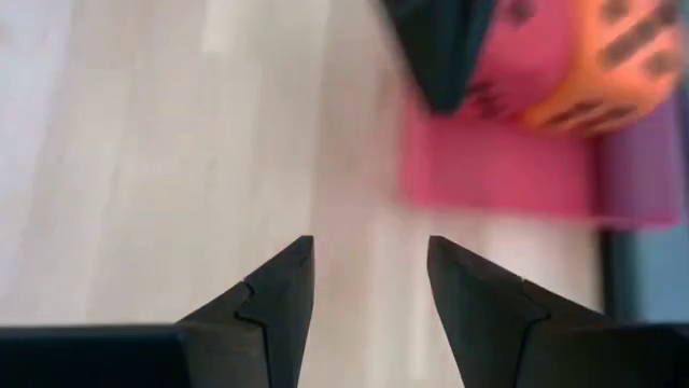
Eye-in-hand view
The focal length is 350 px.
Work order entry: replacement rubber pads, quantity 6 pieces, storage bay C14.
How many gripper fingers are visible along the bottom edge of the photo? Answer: There are two gripper fingers visible along the bottom edge.
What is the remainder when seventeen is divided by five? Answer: The remainder is two.
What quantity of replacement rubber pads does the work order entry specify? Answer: 6 pieces
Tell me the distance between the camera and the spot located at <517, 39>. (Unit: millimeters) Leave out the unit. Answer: 213
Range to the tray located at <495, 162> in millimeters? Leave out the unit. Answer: 289
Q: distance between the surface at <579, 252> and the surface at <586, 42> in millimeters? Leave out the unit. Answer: 166
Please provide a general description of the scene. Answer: Two black gripper fingers extend over a pale surface that resembles light wood. In the upper right, there are blurred pink and orange objects with dark markings, along with a flat pink area and a purple part beside it. A dark, pointed object also reaches down from the top edge.
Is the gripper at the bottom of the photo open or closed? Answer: It is open.
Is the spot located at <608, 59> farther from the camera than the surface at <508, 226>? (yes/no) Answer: No
